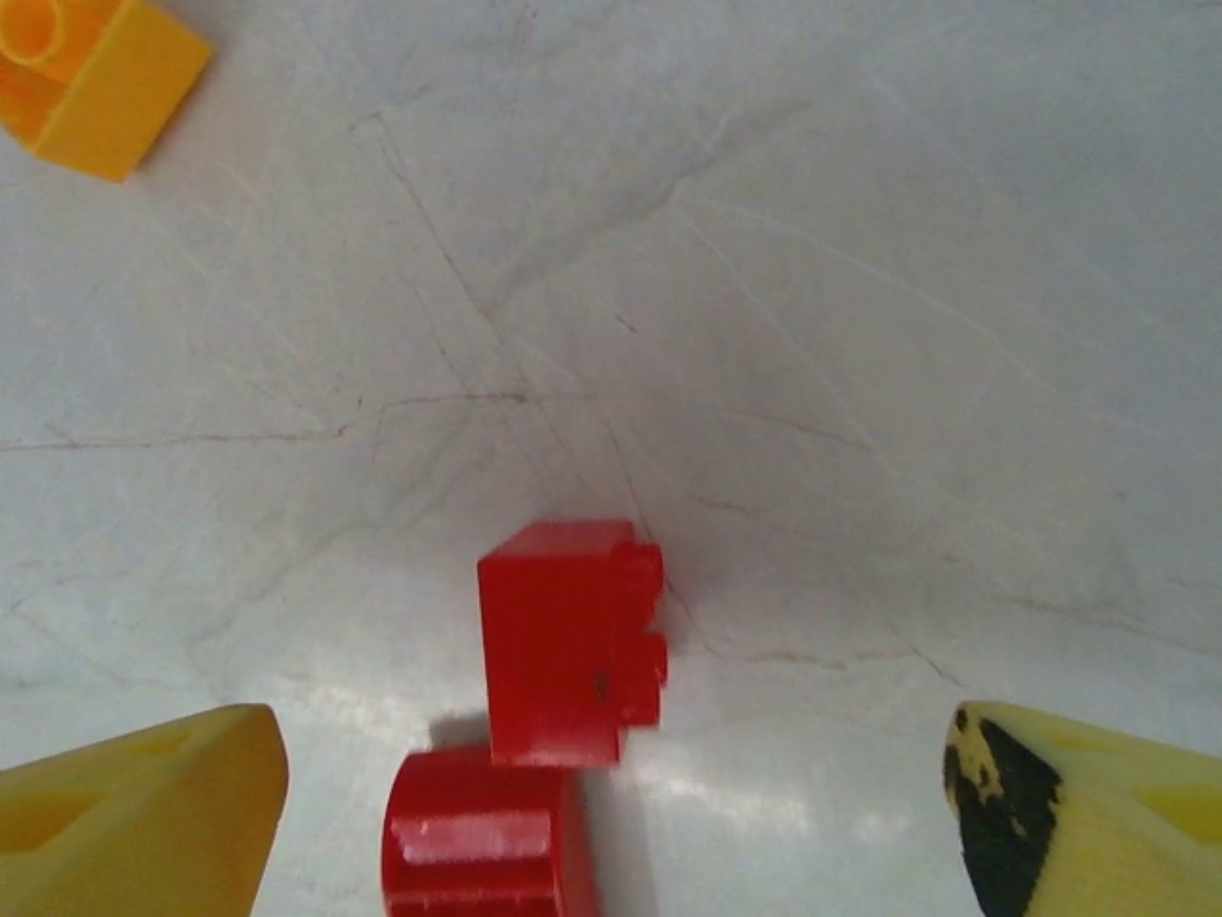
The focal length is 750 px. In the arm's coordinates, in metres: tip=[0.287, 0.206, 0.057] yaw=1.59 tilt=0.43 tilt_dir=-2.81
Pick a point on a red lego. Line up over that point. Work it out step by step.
Red lego: at (575, 667)
Where the gripper would land: (630, 694)
Gap right in the image ≈ -0.008 m
Gap up in the image ≈ 0.005 m
Image right, in the arm's axes = (cos(yaw), sin(yaw)) = (cos(1.59), sin(1.59)) = (-0.019, 1.000)
Image up, in the arm's axes = (-sin(yaw), cos(yaw)) = (-1.000, -0.019)
Move = gap right * image right + gap up * image up = -0.008 * (-0.019, 1.000) + 0.005 * (-1.000, -0.019) = (-0.005, -0.008) m
Goal = tip + move = (0.287, 0.206) + (-0.005, -0.008) = (0.282, 0.198) m
Distance to move = sqrt((-0.005)^2 + (-0.008)^2) = 0.009 m
Already lined up (within 0.02 m)? 0.009 < 0.02, so yes
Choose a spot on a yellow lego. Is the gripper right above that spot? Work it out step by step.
Yellow lego: at (96, 71)
Where the gripper would land: (630, 694)
Gap right in the image ≈ -0.087 m
Gap up in the image ≈ 0.099 m
Image right, in the arm's axes = (cos(yaw), sin(yaw)) = (cos(1.59), sin(1.59)) = (-0.019, 1.000)
Image up, in the arm's axes = (-sin(yaw), cos(yaw)) = (-1.000, -0.019)
Move = gap right * image right + gap up * image up = -0.087 * (-0.019, 1.000) + 0.099 * (-1.000, -0.019) = (-0.097, -0.089) m
Goal = tip + move = (0.287, 0.206) + (-0.097, -0.089) = (0.190, 0.117) m
Distance to move = sqrt((-0.097)^2 + (-0.089)^2) = 0.132 m
Lined up (within 0.02 m)? 0.132 >= 0.02, so no
